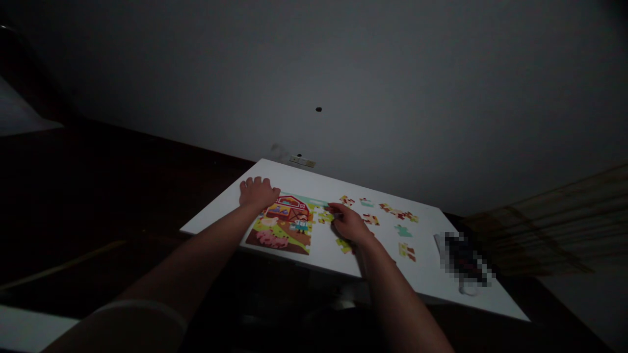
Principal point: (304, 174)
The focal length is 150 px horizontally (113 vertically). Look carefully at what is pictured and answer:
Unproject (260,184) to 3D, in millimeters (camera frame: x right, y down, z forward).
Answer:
(-138, 42, 477)

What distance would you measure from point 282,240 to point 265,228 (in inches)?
2.43

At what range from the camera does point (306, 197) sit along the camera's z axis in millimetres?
533

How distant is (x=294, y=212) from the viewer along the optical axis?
469mm

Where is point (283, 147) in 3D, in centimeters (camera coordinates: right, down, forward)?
(-18.4, -31.3, 132.9)

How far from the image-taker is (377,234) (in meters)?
0.483

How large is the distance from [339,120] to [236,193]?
110.5 cm

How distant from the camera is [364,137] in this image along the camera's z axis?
4.343ft

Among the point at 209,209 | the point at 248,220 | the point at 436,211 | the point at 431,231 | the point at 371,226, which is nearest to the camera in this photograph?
the point at 248,220

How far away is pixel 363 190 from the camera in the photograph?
27.57 inches

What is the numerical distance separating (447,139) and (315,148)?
1162mm

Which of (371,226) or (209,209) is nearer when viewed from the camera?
(209,209)

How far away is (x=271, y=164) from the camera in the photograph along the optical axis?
2.152ft

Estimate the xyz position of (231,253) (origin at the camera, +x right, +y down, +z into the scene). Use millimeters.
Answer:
(-137, 196, 285)

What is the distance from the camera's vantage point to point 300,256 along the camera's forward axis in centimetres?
36.6

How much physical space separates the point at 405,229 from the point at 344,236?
294 millimetres

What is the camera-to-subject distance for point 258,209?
1.324 ft

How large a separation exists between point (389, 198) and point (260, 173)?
1.933ft

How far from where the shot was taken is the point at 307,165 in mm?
1489

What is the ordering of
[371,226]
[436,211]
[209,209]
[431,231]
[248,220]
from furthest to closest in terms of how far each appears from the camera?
[436,211]
[431,231]
[371,226]
[209,209]
[248,220]

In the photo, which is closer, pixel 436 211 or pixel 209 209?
pixel 209 209

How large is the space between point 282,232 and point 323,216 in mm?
150
